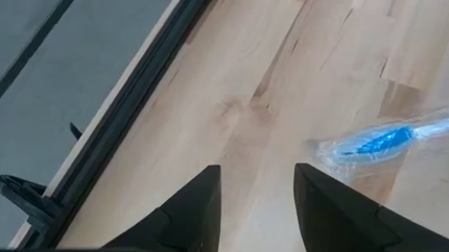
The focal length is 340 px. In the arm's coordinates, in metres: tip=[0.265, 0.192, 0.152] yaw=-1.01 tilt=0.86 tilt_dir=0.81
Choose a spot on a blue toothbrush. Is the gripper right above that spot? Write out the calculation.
Blue toothbrush: at (436, 125)
Where the gripper would land: (306, 236)
Gap right in the picture ≈ 0.067 m
Gap up in the picture ≈ 0.025 m
Picture right, in the arm's axes = (cos(yaw), sin(yaw)) = (cos(-1.01), sin(-1.01)) = (0.532, -0.847)
Picture up, in the arm's axes = (-sin(yaw), cos(yaw)) = (0.847, 0.532)
Move = gap right × picture right + gap up × picture up = 0.067 × (0.532, -0.847) + 0.025 × (0.847, 0.532) = (0.057, -0.043) m
Goal = tip + move = (0.265, 0.192) + (0.057, -0.043) = (0.322, 0.149) m
Length of the move = √(0.057² + (-0.043)²) = 0.071 m
Lined up (within 0.02 m)? 0.071 ≥ 0.02, so no
